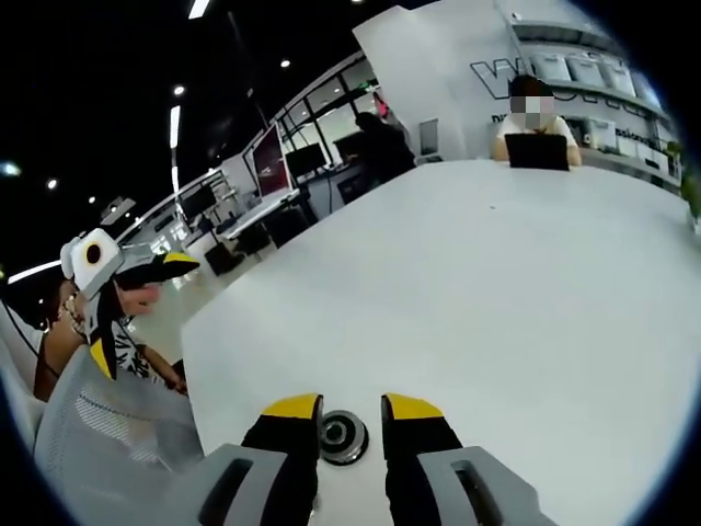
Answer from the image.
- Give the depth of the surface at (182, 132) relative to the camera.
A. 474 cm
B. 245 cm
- B. 245 cm
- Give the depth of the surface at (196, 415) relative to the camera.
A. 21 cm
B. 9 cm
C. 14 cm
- A. 21 cm
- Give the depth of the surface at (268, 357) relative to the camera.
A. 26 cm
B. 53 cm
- A. 26 cm
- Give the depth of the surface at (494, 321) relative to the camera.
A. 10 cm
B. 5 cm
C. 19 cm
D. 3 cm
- C. 19 cm
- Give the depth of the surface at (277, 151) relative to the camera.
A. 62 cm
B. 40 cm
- A. 62 cm
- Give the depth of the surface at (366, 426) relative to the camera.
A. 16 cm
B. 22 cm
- A. 16 cm
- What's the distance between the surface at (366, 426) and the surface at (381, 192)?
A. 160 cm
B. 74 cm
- B. 74 cm
